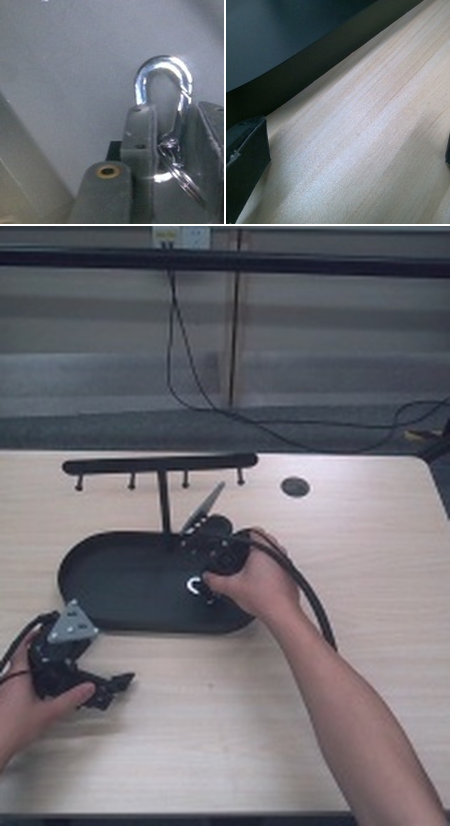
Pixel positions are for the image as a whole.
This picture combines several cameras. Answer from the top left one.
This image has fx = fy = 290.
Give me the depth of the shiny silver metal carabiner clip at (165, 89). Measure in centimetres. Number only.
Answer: 11.6
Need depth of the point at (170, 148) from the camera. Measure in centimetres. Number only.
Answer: 9.5
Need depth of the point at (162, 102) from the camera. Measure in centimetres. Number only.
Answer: 10.5
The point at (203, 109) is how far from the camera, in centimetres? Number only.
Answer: 9.2
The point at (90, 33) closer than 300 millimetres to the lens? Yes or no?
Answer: Yes
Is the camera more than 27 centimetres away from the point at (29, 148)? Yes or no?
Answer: No
